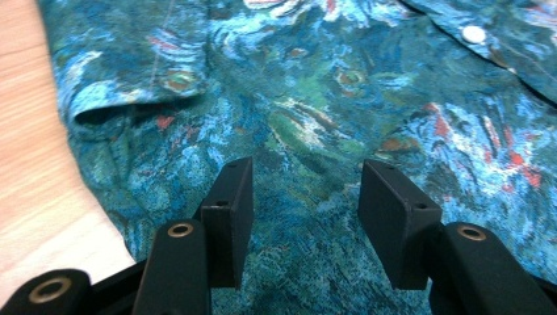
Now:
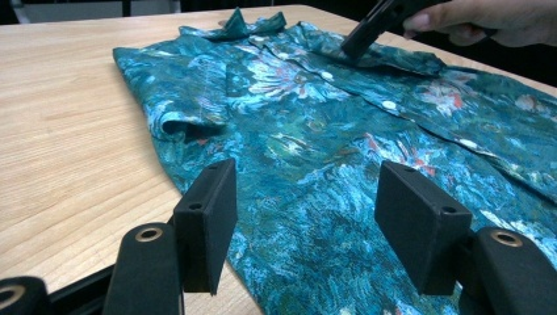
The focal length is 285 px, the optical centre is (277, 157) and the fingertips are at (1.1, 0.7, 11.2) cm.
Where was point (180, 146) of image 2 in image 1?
[120, 145]
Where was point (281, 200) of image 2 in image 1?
[290, 250]
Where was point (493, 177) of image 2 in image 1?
out of view
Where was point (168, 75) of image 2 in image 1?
out of view
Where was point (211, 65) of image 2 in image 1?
out of view
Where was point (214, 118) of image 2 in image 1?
[180, 83]
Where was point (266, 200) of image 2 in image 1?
[264, 253]
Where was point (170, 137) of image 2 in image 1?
[97, 134]
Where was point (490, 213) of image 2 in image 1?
out of view
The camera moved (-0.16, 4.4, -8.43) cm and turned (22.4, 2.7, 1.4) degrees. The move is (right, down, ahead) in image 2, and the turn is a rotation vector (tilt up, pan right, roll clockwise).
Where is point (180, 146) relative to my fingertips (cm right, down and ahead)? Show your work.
Match in image 1: (120, 145)
Lens distortion: small
Corrected for the turn = (120, 145) rotated by (-22.4, -2.7, -1.4) degrees = (92, 267)
Disparity in y = 267 − 146 = 121 px
Pixels from centre = 267 − 157 = 110 px
Depth = (focal length × move down − pixels from centre × move ahead) ÷ disparity = (285 × 4.4 − 110 × (-8.43)) ÷ 121 = (1254 − (-927.3)) ÷ 121 = 2181.3 ÷ 121 = 18.0 cm
Right of the camera = (x − centre x) × depth ÷ focal length = (180 − 277) × 18.0 ÷ 285 = -6.1 cm
Down from the camera = (y − centre y) × depth ÷ focal length = (146 − 157) × 18.0 ÷ 285 = -0.7 cm
From the fingertips = (right, down, depth) − fingertips = (-6.1, -0.7, 18.0) − (1.1, 0.7, 11.2) = (-7.2, -1.4, 6.8) cm
Between the fingers? no
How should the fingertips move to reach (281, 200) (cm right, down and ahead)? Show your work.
Match in image 1: (290, 250)
Lens distortion: small
Corrected for the turn = (290, 250) rotated by (-22.4, -2.7, -1.4) degrees = (282, 400)
Disparity in y = 400 − 200 = 200 px
Pixels from centre = 400 − 157 = 243 px
Depth = (focal length × move down − pixels from centre × move ahead) ÷ disparity = (285 × 4.4 − 243 × (-8.43)) ÷ 200 = (1254 − (-2048.49)) ÷ 200 = 3302.49 ÷ 200 = 16.5 cm
Right of the camera = (x − centre x) × depth ÷ focal length = (281 − 277) × 16.5 ÷ 285 = 0.2 cm
Down from the camera = (y − centre y) × depth ÷ focal length = (200 − 157) × 16.5 ÷ 285 = 2.5 cm
From the fingertips = (right, down, depth) − fingertips = (0.2, 2.5, 16.5) − (1.1, 0.7, 11.2) = (-0.9, 1.8, 5.3) cm
Between the fingers? no
